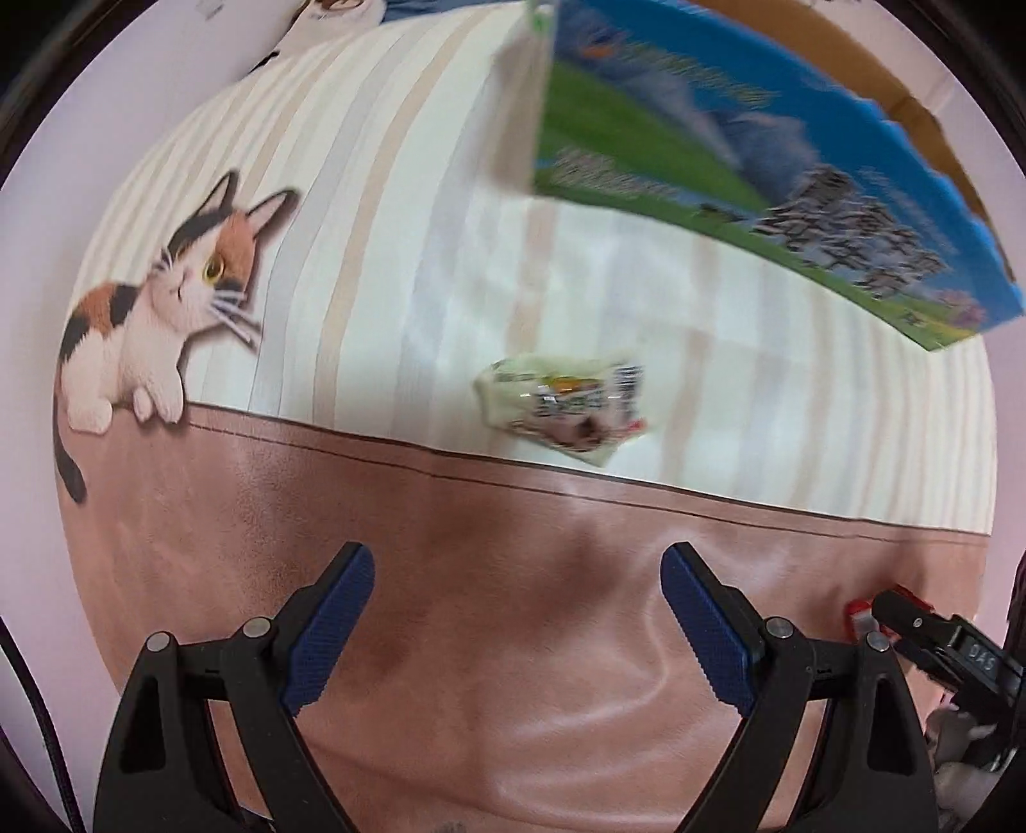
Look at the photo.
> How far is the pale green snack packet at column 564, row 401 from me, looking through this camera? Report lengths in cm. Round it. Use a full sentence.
The estimated depth of the pale green snack packet at column 564, row 401 from the camera is 17 centimetres.
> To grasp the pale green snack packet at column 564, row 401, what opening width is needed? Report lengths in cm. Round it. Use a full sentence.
Width-wise, the pale green snack packet at column 564, row 401 comes in at 4 centimetres.
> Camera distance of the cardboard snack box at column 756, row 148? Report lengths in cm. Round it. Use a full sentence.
The cardboard snack box at column 756, row 148 lies at roughly 10 centimetres from the camera.
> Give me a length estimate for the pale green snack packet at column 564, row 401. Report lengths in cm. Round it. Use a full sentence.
The estimated length of the pale green snack packet at column 564, row 401 is 7 centimetres.
